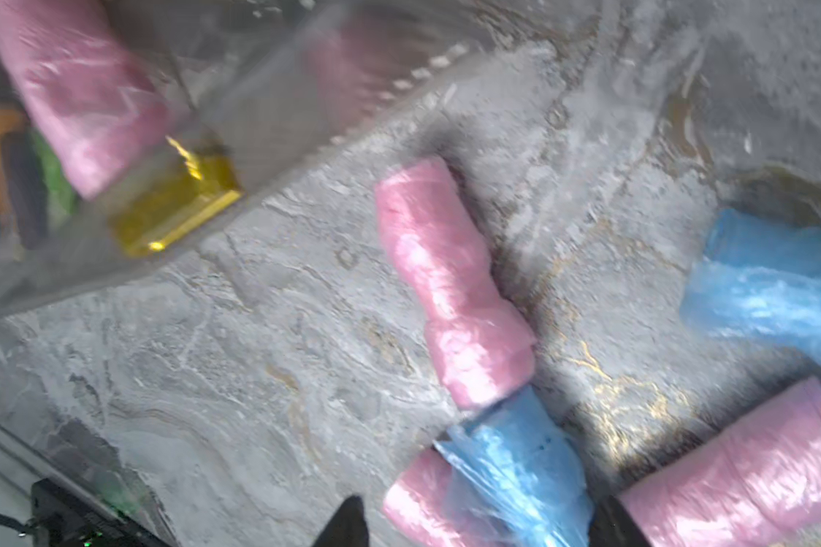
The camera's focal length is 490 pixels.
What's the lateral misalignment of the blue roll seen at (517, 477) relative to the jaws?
1.3 cm to the right.
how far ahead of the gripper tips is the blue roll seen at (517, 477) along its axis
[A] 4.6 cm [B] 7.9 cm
B
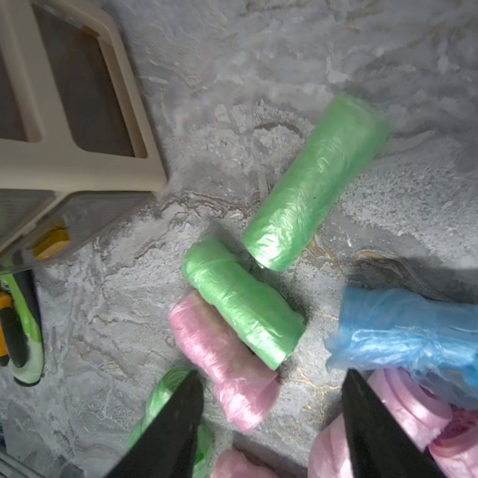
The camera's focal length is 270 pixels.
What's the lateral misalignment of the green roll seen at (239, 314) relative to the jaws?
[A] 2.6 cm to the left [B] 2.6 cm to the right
A
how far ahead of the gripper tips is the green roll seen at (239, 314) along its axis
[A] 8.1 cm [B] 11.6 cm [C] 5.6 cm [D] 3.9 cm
A
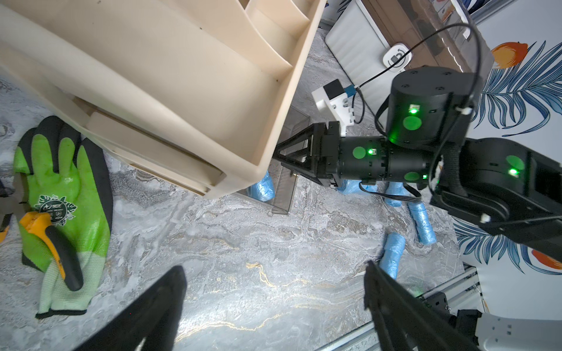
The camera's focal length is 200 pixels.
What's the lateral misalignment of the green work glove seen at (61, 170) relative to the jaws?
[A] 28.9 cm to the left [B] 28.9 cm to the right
A
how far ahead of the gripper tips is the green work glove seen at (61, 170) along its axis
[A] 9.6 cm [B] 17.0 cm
B
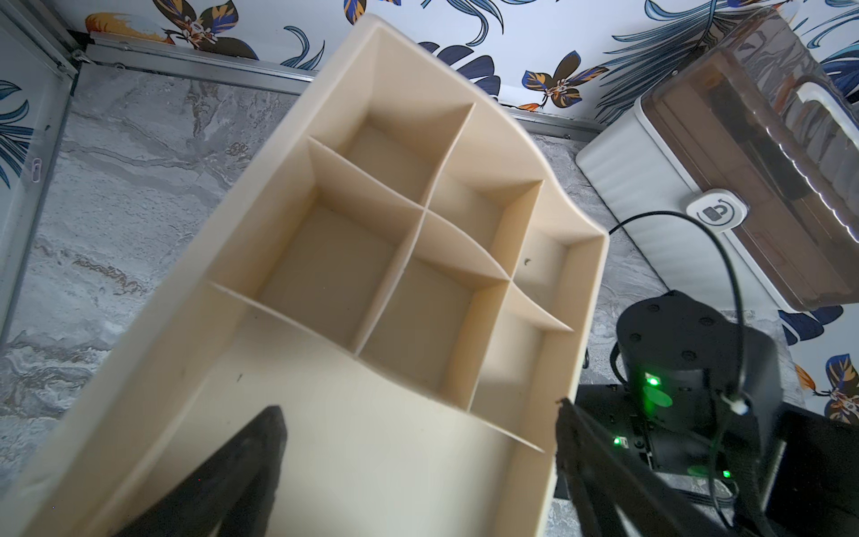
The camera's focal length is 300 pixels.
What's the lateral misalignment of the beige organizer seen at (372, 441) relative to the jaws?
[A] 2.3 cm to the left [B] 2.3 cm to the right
A
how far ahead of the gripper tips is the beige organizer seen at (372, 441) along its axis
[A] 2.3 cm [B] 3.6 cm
A
